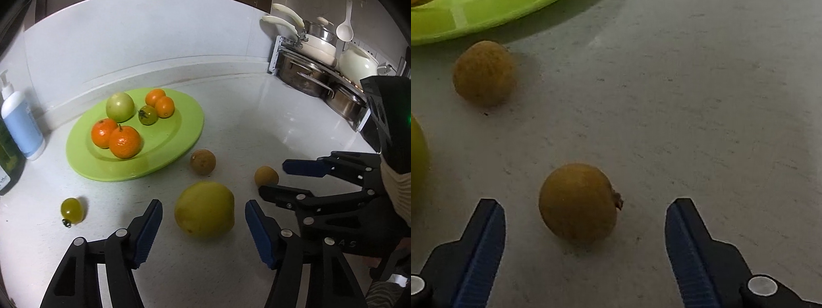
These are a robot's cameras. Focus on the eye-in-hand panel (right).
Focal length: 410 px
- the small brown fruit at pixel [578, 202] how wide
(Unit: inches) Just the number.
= 1.1
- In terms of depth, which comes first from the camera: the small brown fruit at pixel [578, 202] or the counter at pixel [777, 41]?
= small brown fruit
